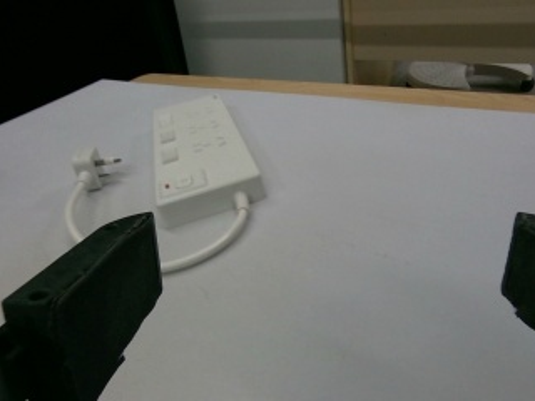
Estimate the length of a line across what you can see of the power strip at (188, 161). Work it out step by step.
Actual size ≈ 8.1 cm
Edges: (156, 170), (245, 146)
Apparent size = sqrt((245 - 156)^2 + (170 - 146)^2) = 92 px
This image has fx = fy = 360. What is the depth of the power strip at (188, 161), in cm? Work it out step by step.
Depth = focal length * actual size / apparent size = 360 * 8.1 / 92 = 31.7 cm
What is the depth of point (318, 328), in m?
0.201
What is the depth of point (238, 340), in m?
0.202
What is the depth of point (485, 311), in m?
0.195
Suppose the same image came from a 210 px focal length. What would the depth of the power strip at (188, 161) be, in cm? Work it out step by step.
Depth = focal length * actual size / apparent size = 210 * 8.1 / 92 = 18.5 cm
